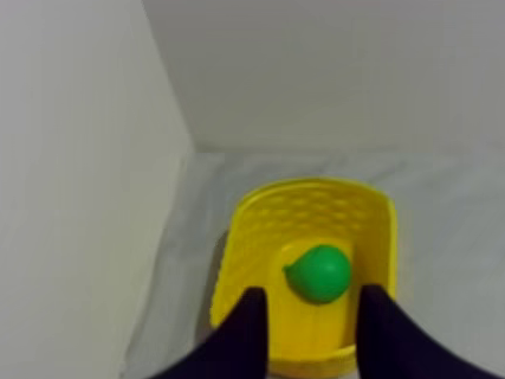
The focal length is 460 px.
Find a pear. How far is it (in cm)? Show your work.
Location: (318, 272)
Opposite edges: (296, 294), (346, 257)
Size in the image = √((346 − 296)² + (294 − 257)²) = 62 px
True size ≈ 7.8 cm
Depth = focal length × true size / size in the image = 460 × 7.8 / 62 = 57.9 cm
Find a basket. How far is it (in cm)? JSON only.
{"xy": [305, 201], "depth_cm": 59.7}
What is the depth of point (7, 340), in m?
0.350
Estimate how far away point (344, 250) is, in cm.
62.9
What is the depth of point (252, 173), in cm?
74.5
